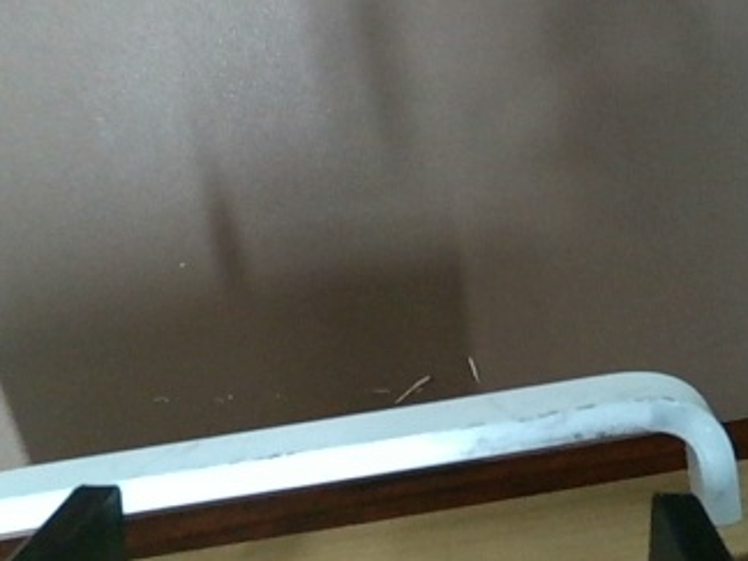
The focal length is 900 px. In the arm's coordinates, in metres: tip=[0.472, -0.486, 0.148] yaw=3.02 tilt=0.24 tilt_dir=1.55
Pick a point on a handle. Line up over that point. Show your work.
Handle: at (349, 446)
Going straight down, the gripper lands at: (403, 208)
Offset right in the picture ~ -0.007 m
Offset up in the picture ~ 0.009 m (measured parallel to the ground, though from here the point appears below the landing spot)
Picture right, in the arm's axes = (cos(yaw), sin(yaw)) = (cos(3.02), sin(3.02)) = (-0.993, 0.121)
Picture up, in the arm's axes = (-sin(yaw), cos(yaw)) = (-0.121, -0.993)
Move = offset right * picture right + offset up * picture up = -0.007 * (-0.993, 0.121) + 0.009 * (-0.121, -0.993) = (0.006, -0.010) m
Target = tip + move = (0.472, -0.486) + (0.006, -0.010) = (0.478, -0.496) m
Length of the move = sqrt(0.006**2 + (-0.010)**2) = 0.012 m
Lined up already (within 0.02 m)? 0.012 < 0.02, so yes
